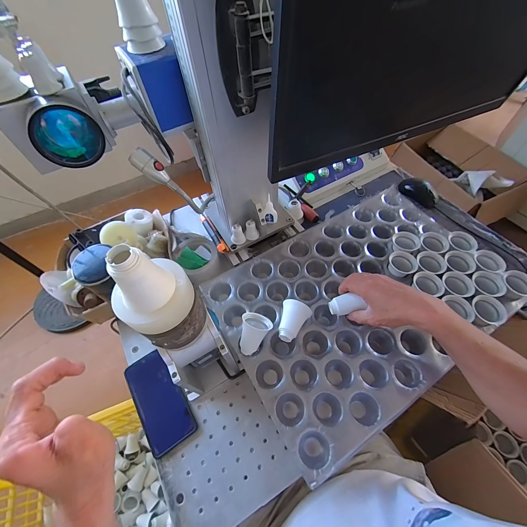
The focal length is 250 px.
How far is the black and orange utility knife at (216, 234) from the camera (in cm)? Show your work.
Edges: (201, 214), (226, 253)
Physical size across the view ~ 10.3 cm
Size in pixels = sqrt((226 - 201)**2 + (253 - 214)**2) = 46 px
Depth = focal length * physical size / size in pixels = 250 * 10.3 / 46 = 56.0 cm
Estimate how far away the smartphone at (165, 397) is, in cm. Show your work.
Edges: (142, 357), (177, 445)
Physical size across the view ~ 16.5 cm
Size in pixels = sqrt((177 - 142)**2 + (445 - 357)**2) = 95 px
Depth = focal length * physical size / size in pixels = 250 * 16.5 / 95 = 43.4 cm
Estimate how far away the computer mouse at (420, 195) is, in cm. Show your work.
Edges: (400, 181), (437, 202)
Physical size across the view ~ 11.3 cm
Size in pixels = sqrt((437 - 400)**2 + (202 - 181)**2) = 43 px
Depth = focal length * physical size / size in pixels = 250 * 11.3 / 43 = 65.7 cm
